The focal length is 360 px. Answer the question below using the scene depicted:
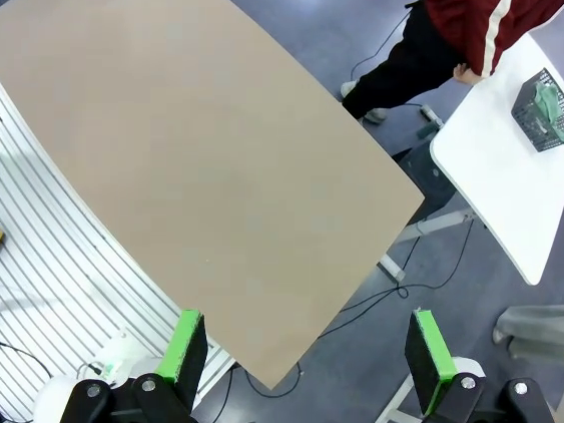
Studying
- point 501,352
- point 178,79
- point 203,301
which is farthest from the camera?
point 501,352

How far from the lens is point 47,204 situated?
744 millimetres

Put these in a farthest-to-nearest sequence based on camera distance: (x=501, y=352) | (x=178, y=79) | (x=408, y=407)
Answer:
(x=501, y=352)
(x=408, y=407)
(x=178, y=79)

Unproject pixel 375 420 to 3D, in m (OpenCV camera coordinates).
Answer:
(0.468, 1.065, 1.593)

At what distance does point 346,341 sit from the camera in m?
1.66

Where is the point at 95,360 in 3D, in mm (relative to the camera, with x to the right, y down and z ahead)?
(-424, 331, 695)

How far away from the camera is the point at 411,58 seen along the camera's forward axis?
1.19 m

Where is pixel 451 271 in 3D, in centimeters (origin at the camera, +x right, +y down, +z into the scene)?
(98.3, 34.4, 193.1)

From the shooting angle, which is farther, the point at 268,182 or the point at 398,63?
the point at 398,63

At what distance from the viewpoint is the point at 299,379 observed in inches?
61.03

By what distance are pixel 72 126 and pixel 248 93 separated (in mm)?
404

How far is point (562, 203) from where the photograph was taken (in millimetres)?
1115

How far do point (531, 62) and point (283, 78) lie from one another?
1.29 meters

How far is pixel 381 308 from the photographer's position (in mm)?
1751

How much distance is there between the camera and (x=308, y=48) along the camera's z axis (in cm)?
200.4

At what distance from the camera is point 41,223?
731 mm

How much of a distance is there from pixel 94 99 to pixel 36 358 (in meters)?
0.60

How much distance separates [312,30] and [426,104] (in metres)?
0.88

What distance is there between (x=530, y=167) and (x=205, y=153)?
110.9cm

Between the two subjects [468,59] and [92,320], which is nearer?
[92,320]

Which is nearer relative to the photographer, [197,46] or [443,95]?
[197,46]

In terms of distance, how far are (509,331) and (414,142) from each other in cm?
131.2

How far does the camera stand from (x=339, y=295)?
2.473ft
